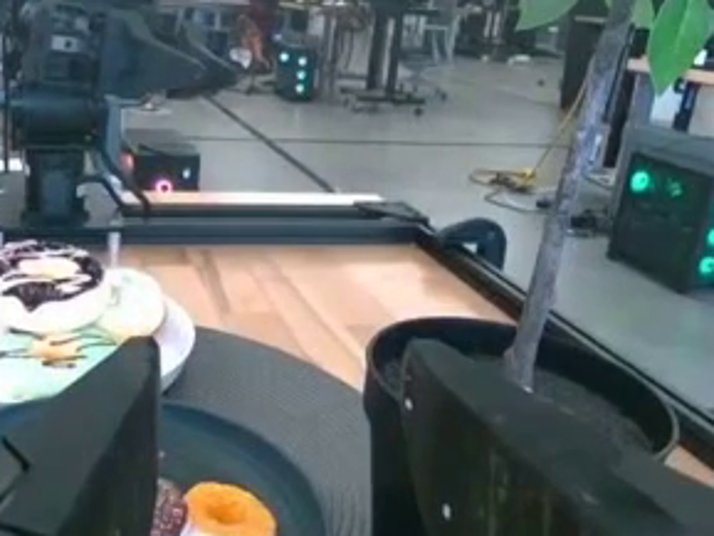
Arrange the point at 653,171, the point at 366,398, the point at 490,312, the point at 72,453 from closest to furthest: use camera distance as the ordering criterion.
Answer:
the point at 72,453 < the point at 366,398 < the point at 490,312 < the point at 653,171

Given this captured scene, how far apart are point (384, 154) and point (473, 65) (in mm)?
1377

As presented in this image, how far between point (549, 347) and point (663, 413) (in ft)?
0.207

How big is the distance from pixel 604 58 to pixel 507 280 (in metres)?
0.426

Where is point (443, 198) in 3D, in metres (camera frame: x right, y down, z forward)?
(0.360, -0.304, 3.649)

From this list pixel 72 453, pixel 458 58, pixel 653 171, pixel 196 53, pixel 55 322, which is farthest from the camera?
pixel 458 58

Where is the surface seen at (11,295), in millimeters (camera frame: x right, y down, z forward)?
(-208, 17, 455)

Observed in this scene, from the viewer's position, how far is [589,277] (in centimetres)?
385.5

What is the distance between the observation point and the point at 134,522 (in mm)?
88

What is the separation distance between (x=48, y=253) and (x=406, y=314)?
11.66 inches

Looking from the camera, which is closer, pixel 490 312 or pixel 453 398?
pixel 453 398

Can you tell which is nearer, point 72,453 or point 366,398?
point 72,453

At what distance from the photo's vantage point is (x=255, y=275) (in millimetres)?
704

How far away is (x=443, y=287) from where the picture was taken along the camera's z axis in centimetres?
73.8

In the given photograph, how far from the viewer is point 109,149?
2.381ft

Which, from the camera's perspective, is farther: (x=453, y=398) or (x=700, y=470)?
(x=700, y=470)

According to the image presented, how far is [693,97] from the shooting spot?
12.972 feet

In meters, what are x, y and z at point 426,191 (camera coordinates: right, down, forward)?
(0.291, -0.343, 3.705)

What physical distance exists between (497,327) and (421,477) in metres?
0.308

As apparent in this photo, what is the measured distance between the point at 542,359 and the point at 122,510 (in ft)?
1.106

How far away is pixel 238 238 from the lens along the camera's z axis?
2.573ft

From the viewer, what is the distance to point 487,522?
85mm

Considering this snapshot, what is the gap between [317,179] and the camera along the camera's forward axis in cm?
361.1
